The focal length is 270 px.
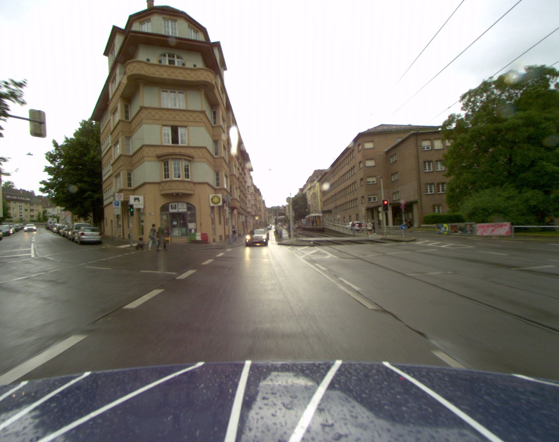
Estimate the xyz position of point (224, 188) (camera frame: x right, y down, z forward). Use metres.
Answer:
(-5.70, -3.27, 26.51)

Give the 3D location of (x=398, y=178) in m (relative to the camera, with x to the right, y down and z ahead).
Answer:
(20.08, -7.35, 49.41)

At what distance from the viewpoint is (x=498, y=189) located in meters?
25.9

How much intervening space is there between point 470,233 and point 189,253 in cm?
2311

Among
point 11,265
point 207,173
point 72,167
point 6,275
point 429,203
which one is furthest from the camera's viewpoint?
point 429,203

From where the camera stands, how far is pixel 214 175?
26215 mm

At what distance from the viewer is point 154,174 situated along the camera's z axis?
21.4 metres

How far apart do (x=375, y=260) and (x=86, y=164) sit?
38.7 metres

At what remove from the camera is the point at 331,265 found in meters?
10.3

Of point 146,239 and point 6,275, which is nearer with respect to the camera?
point 6,275

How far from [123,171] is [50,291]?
1940 centimetres

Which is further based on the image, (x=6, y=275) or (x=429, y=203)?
(x=429, y=203)

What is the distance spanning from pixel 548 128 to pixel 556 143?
1.74m

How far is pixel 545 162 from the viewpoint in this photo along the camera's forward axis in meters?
24.6

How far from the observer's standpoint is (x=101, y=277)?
8401 mm

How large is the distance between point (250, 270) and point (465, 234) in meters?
21.4

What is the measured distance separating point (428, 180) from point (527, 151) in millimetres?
17894

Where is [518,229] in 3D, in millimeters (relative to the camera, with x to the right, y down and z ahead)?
(19446, 781, 24746)

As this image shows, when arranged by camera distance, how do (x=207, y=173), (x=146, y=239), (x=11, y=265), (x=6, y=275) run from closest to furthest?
(x=6, y=275), (x=11, y=265), (x=146, y=239), (x=207, y=173)

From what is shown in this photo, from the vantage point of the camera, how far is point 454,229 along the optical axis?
24.5 metres

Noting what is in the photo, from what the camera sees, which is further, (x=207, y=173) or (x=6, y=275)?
(x=207, y=173)

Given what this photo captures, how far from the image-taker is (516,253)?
12284 millimetres

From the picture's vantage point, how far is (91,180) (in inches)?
1312
